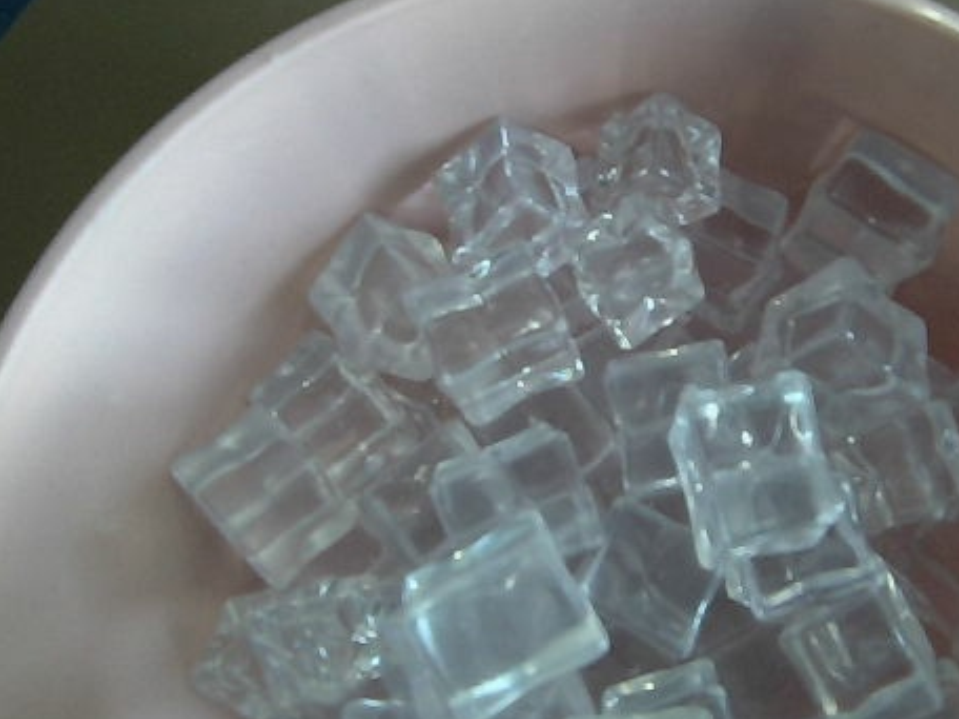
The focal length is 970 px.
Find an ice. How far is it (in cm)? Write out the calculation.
Location: (381, 255)
Edges: (363, 366), (391, 224)
Span in pixels = sqrt((391 - 363)^2 + (366 - 224)^2) = 145 px
True span: about 2.8 cm
Depth = focal length * true span / span in pixels = 970 * 2.8 / 145 = 18.7 cm
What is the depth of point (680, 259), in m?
0.180
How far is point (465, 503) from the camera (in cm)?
17.0
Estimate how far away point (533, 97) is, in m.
0.177
